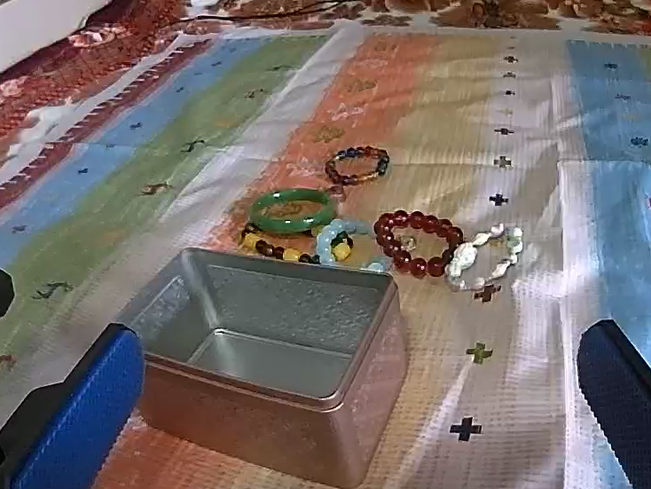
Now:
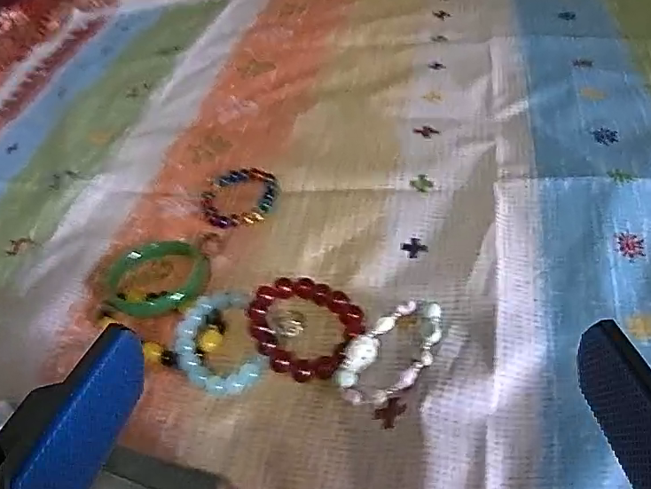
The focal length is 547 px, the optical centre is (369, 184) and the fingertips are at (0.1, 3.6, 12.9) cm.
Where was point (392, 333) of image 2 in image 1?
[486, 246]
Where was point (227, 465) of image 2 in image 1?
[360, 325]
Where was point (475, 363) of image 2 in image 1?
[548, 264]
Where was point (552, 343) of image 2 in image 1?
[602, 262]
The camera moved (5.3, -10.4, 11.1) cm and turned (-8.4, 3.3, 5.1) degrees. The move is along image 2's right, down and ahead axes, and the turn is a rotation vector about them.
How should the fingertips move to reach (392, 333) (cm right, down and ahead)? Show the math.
Same point in image 1: (486, 246)
Lens distortion: small
Corrected for the turn = (486, 246) rotated by (8.4, -3.3, -5.1) degrees = (454, 156)
Disparity in y = 156 - 333 = -177 px
Pixels from centre = 156 - 184 = -28 px
Depth = (focal length · move down - pixels from centre · move ahead) / disparity = (547 · (-10.4) - (-28) · 11.1) / (-177) = (-5688.8 - (-310.8)) / (-177) = -5378 / (-177) = 30.4 cm
Right of the camera ≈ 1.3 cm
Down from the camera ≈ 8.5 cm
Offset = (right, down, depth) - fingertips = (1.3, 8.5, 30.4) - (0.1, 3.6, 12.9) = (1.2, 4.9, 17.5) cm
Between the fingers? no
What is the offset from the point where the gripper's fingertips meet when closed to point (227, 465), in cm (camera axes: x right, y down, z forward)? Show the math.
Same point in image 1: (360, 325)
Lens distortion: too large to triangulate
Estimated depth ≈ 25.0 cm
Right of the camera ≈ -7.4 cm
Down from the camera ≈ 14.6 cm
Offset = (right, down, depth) - fingertips = (-7.4, 14.6, 25.0) - (0.1, 3.6, 12.9) = (-7.5, 11.0, 12.1) cm
Between the fingers? no
